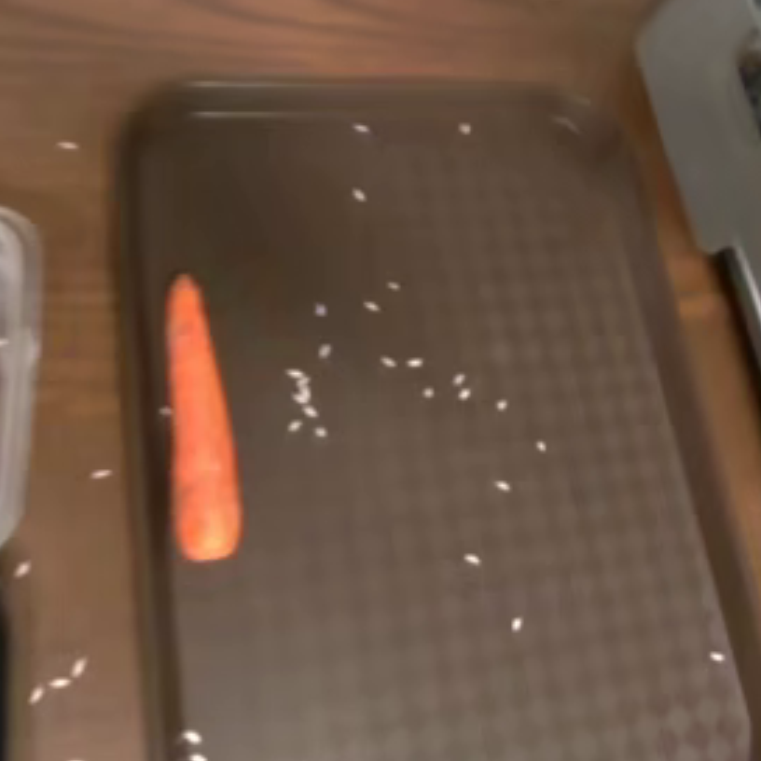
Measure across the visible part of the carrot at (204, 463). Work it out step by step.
Real span ~ 13.1 cm
Opposite edges: (197, 286), (209, 559)
Apparent span = sqrt((209 - 197)**2 + (559 - 286)**2) = 273 px
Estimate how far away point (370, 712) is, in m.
0.402
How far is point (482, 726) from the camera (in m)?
0.413
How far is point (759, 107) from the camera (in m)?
0.511
